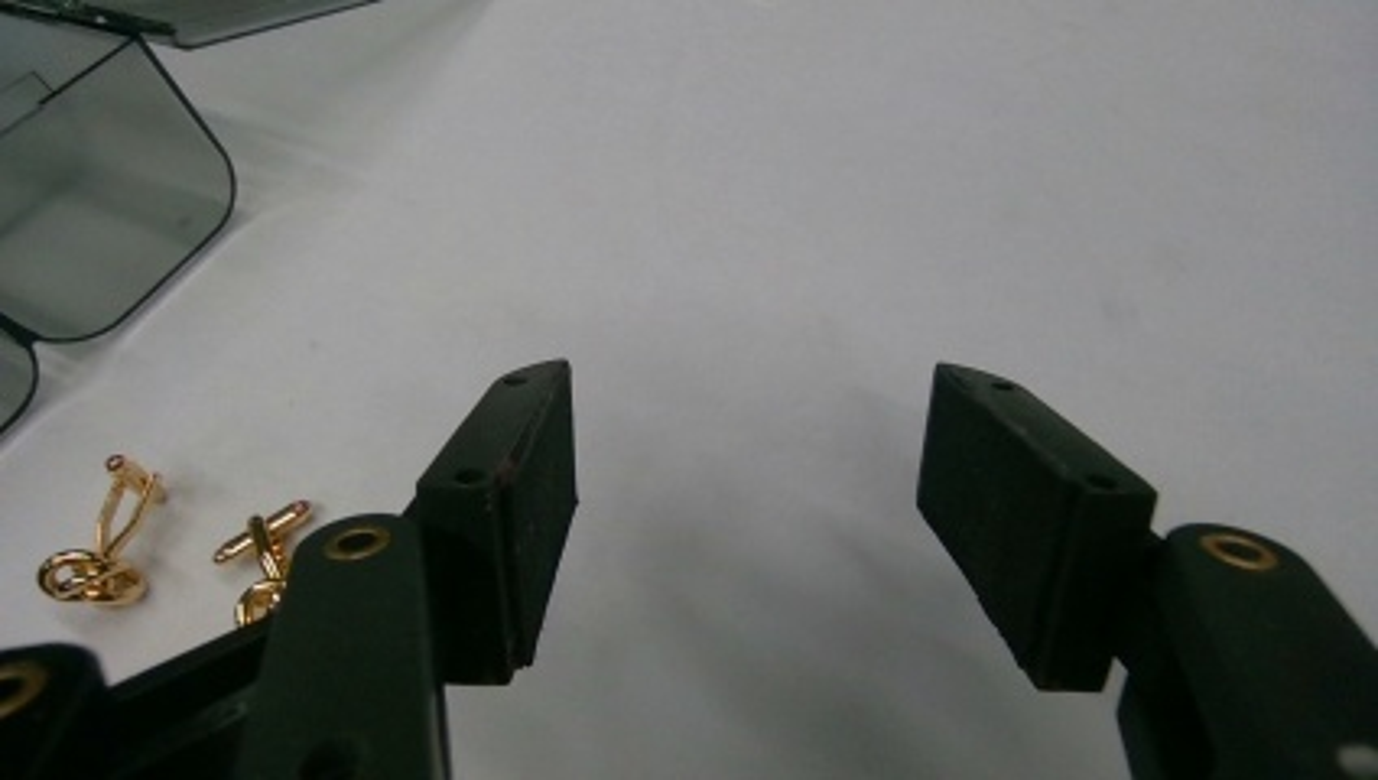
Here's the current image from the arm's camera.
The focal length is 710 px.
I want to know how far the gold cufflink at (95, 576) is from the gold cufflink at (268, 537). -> 1.1 inches.
